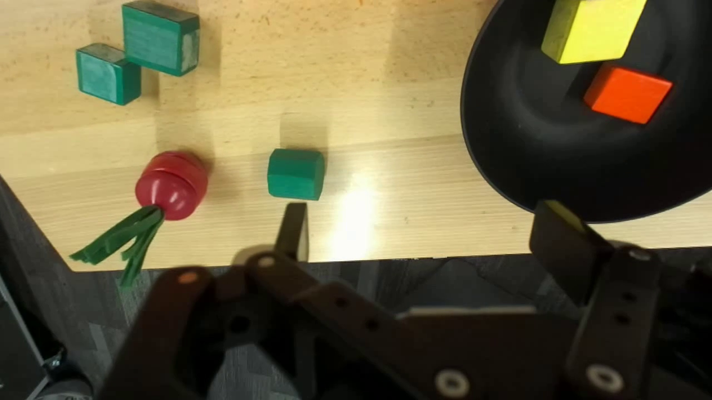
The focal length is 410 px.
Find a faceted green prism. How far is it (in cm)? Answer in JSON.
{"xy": [295, 175], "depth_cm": 30.8}
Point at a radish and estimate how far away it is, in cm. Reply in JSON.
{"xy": [171, 186], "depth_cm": 31.4}
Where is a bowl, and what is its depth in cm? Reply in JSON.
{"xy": [556, 177], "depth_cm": 28.3}
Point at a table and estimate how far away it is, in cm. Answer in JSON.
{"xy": [390, 99], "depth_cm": 30.2}
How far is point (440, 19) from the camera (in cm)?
26.7
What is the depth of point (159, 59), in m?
0.278
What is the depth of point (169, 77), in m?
0.315
